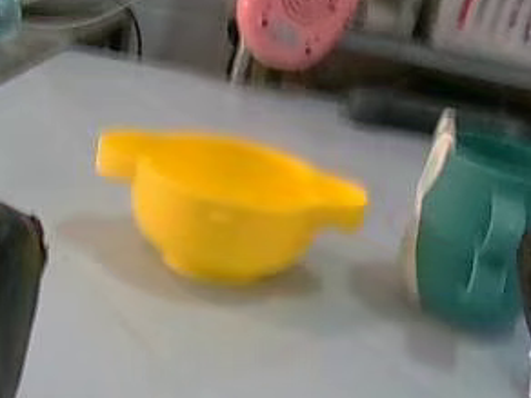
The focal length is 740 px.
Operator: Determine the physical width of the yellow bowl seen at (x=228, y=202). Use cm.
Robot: Approximately 11.6cm.
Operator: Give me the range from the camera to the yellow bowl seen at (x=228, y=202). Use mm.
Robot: That's 341mm.
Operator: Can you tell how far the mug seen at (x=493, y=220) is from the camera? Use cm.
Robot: The mug seen at (x=493, y=220) sits about 34.0cm away.
